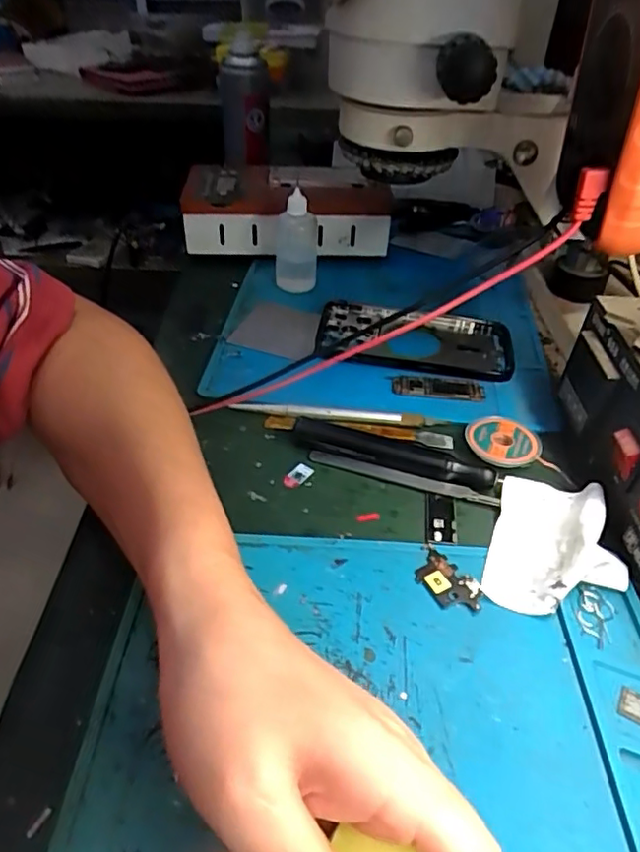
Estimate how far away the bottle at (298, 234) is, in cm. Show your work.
Edges: (298, 187), (295, 294)
Real size across the view ≈ 9.0 cm
Size in the image = sqrt((298 - 295)^2 + (294 - 187)^2) = 107 px
Focal length ≈ 580 px
Distance from the camera = focal length * real size / size in the image = 580 * 9.0 / 107 = 48.8 cm
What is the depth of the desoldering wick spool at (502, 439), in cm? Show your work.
Edges: (465, 427), (539, 457)
Real size across the view ≈ 5.0 cm
Size in the image = sqrt((539 - 465)^2 + (457 - 427)^2) = 80 px
Distance from the camera = focal length * real size / size in the image = 580 * 5.0 / 80 = 36.2 cm
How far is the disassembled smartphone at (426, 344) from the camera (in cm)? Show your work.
Edges: (317, 327), (513, 353)
Real size across the view ≈ 15.4 cm
Size in the image = sqrt((513 - 317)^2 + (353 - 327)^2) = 198 px
Distance from the camera = focal length * real size / size in the image = 580 * 15.4 / 198 = 45.1 cm
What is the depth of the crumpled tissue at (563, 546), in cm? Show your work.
Edges: (482, 574), (629, 575)
Real size across the view ≈ 7.7 cm
Size in the image = sqrt((629 - 482)^2 + (575 - 574)^2) = 147 px
Distance from the camera = focal length * real size / size in the image = 580 * 7.7 / 147 = 30.4 cm
